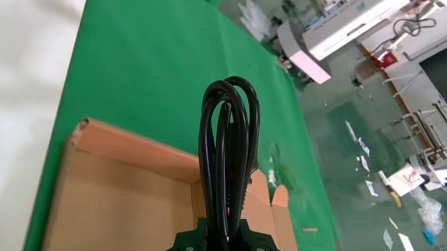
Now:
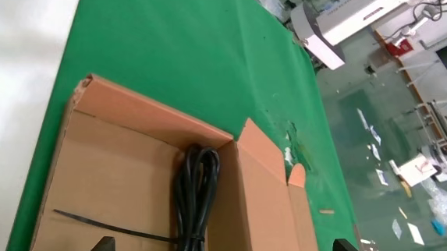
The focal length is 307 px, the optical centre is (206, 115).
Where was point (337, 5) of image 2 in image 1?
[322, 21]
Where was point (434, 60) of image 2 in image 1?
[417, 71]
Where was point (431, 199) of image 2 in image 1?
[420, 208]
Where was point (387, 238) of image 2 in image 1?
[377, 249]
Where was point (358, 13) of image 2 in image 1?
[342, 29]
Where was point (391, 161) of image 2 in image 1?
[380, 172]
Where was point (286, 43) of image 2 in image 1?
[270, 68]
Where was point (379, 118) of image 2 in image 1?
[367, 129]
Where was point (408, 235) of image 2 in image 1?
[399, 245]
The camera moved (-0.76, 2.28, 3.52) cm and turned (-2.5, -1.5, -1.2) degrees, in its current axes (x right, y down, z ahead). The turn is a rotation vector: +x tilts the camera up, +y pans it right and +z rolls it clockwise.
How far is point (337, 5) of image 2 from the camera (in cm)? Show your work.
Same point in image 1: (322, 21)
Lens distortion: small
Without the rotation = (322, 21) rotated by (2.5, 1.5, 1.2) degrees = (335, 8)
Shift in y = 8 − 5 = 3 px, too small to triangulate
Depth by eye ≈ 277.4 cm
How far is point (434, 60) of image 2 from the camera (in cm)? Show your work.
Same point in image 1: (417, 71)
Lens distortion: small
Without the rotation = (417, 71) rotated by (2.5, 1.5, 1.2) degrees = (432, 61)
Shift in x = 432 − 434 = -2 px, too small to triangulate
Depth by eye ≈ 543.2 cm
